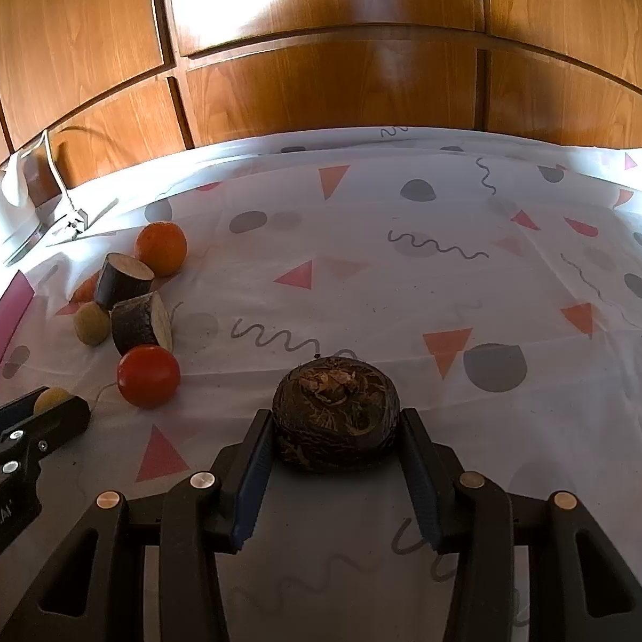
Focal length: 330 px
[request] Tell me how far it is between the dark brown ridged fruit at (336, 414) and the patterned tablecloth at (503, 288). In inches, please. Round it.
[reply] 5 in
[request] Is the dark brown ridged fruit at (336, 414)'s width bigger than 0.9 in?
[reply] Yes
